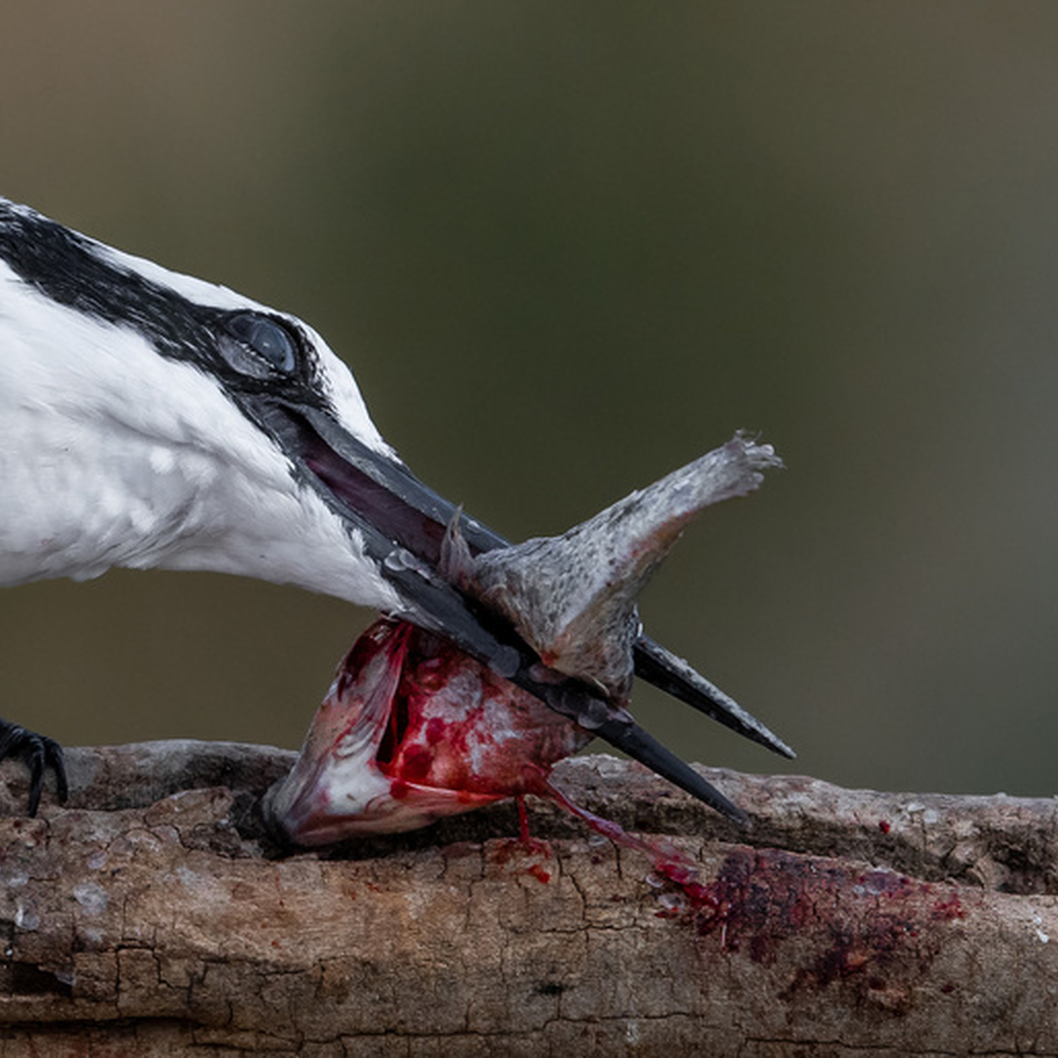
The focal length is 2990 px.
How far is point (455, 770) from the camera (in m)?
0.320
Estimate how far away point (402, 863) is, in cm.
31.9
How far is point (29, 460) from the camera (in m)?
0.318
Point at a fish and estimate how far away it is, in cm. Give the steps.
Location: (470, 711)
Opposite edges: (285, 838), (774, 451)
Size in the image = √((774 − 285)² + (838 − 451)²) = 624 px
Real size ≈ 6.7 cm
Distance from the camera = focal length × real size / size in the image = 2990 × 6.7 / 624 = 32.1 cm
